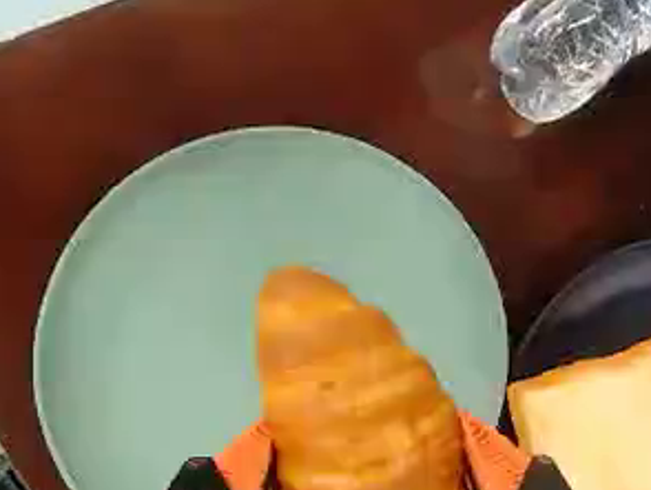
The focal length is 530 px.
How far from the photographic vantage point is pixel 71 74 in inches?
11.76

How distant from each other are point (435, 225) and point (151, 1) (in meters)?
0.191

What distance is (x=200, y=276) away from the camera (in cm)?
29.6

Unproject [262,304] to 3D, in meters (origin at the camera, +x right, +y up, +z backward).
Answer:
(-0.020, -0.019, -0.168)

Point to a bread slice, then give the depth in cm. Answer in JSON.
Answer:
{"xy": [610, 442], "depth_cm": 29.6}

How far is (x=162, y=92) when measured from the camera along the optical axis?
30.6cm

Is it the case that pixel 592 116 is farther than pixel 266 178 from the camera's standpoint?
Yes

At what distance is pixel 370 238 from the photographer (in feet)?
1.026

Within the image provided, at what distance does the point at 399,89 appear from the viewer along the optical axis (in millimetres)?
329

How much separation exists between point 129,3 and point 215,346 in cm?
18.4

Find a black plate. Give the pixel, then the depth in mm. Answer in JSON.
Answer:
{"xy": [614, 300], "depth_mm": 339}

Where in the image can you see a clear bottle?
(623, 1)

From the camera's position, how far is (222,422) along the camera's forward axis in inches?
11.53

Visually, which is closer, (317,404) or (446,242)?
(317,404)

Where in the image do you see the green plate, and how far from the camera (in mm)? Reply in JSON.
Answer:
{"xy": [160, 278], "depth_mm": 291}

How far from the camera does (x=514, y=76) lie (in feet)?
1.032

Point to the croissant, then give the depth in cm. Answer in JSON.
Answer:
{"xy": [362, 446], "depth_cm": 15.1}

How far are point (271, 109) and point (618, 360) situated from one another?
0.255 meters

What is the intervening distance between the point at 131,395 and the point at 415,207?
0.618 feet

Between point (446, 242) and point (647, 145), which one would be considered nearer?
point (446, 242)

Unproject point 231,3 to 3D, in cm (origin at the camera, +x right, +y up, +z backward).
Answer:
(-4.9, 12.7, -31.5)

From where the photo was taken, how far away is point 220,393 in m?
0.294
